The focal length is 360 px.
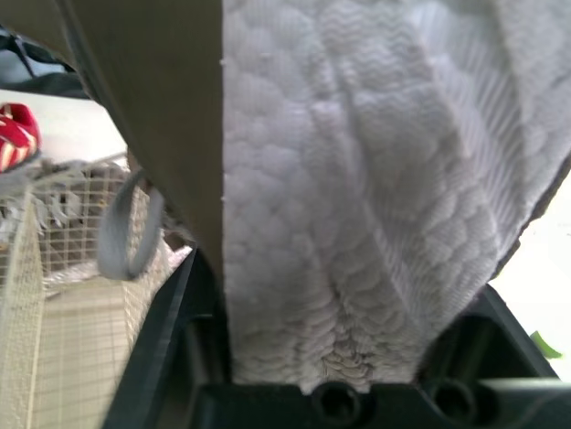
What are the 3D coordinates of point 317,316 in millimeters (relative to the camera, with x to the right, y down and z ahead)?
(6, 18, 64)

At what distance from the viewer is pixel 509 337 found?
6.2 cm

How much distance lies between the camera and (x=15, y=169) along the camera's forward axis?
436 millimetres

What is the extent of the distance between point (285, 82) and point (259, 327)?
0.044m

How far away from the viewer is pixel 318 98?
6.2 cm

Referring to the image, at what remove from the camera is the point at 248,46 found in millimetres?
61

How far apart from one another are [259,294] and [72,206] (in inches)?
10.87

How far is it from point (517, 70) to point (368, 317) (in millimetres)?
50

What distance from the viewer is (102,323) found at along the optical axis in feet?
1.136

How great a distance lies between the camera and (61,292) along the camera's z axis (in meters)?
0.337

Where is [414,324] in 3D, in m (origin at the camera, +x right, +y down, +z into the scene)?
(0.023, 0.020, 0.065)

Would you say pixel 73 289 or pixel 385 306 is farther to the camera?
pixel 73 289

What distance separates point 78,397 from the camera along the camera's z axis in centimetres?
29.2

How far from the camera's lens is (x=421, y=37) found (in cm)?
5.9

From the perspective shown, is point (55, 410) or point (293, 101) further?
point (55, 410)

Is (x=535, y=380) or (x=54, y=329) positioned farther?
(x=54, y=329)

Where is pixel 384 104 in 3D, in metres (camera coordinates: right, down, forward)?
(0.017, -0.019, 0.061)

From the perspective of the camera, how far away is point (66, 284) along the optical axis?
1.085 ft

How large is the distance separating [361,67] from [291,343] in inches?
2.00

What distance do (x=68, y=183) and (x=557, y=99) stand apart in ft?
0.954

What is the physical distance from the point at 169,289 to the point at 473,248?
57mm
